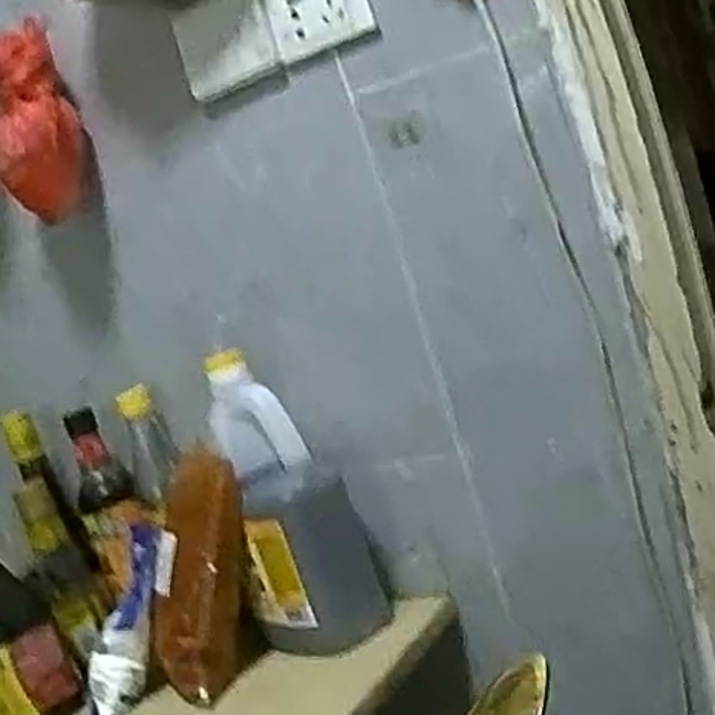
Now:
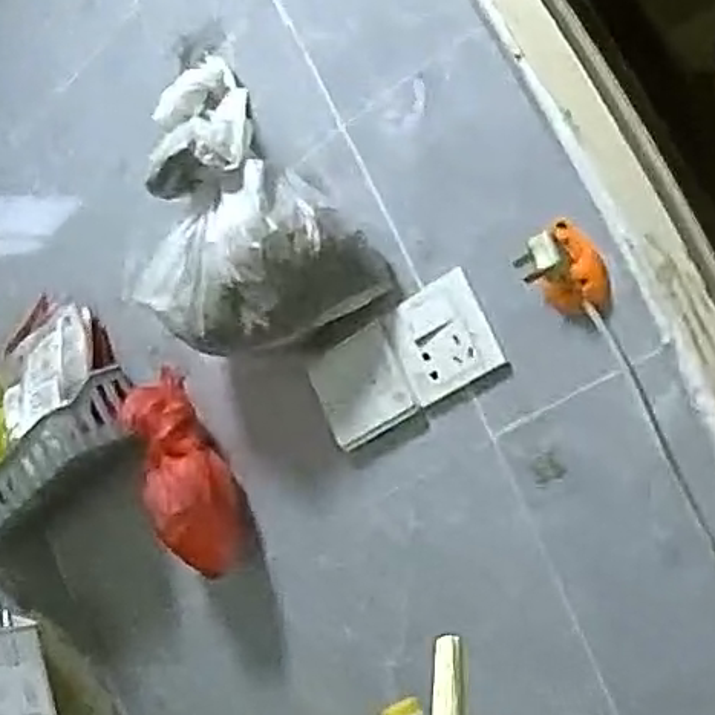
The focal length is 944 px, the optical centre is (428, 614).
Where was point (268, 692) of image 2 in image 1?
[94, 346]
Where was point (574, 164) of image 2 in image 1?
out of view
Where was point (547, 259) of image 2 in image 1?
out of view
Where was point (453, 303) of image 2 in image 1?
out of view
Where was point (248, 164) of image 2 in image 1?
out of view
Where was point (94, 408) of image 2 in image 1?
out of view
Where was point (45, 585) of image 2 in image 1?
out of view
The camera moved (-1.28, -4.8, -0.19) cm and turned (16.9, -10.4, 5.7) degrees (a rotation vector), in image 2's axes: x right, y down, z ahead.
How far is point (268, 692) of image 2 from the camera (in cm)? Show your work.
Same point in image 1: (94, 346)
Lens distortion: too large to triangulate
Depth by eye ≈ 91.9 cm
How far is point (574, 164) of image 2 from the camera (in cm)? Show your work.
Same point in image 1: out of view, so can't triangulate
Depth by eye ≈ 63.4 cm
